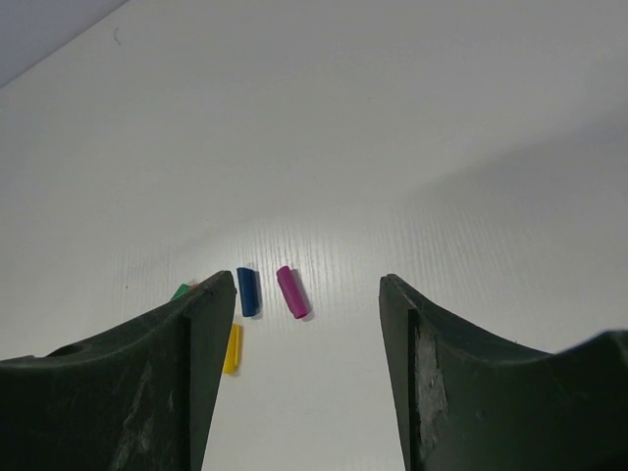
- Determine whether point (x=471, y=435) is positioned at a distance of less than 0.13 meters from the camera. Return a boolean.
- true
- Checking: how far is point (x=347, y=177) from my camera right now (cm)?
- Roughly 31.3 centimeters from the viewpoint.
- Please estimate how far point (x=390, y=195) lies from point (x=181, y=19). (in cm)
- Close to 37.9 centimeters.
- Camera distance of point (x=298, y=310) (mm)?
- I'd estimate 293 millimeters.
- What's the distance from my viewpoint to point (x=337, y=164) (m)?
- Maybe 0.320 meters.
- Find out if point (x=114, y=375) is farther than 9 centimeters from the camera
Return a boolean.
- false
